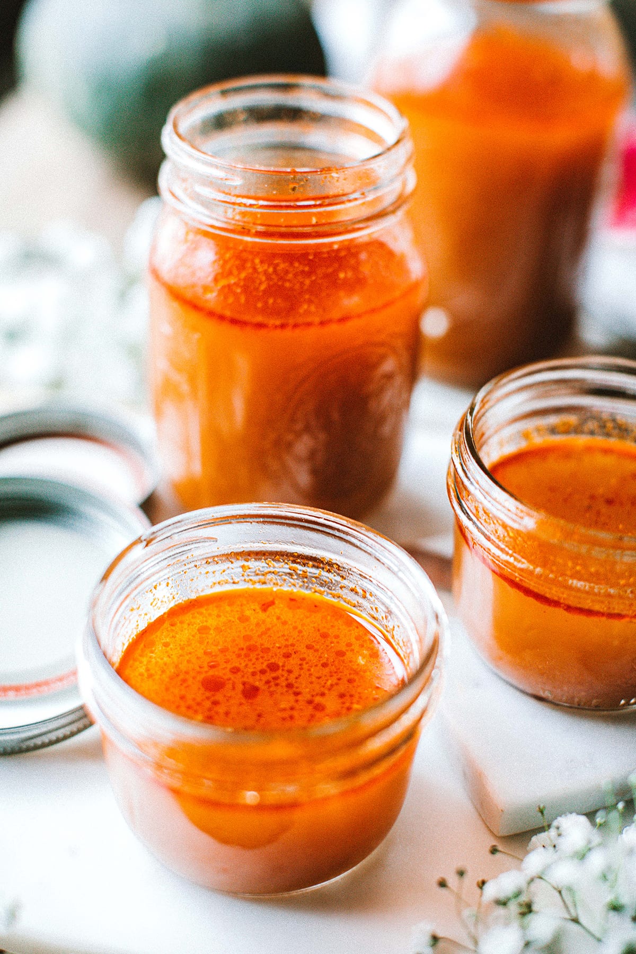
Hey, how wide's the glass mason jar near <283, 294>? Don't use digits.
three inches
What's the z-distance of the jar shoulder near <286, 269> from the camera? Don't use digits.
sixteen inches
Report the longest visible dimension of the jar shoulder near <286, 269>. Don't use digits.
three inches
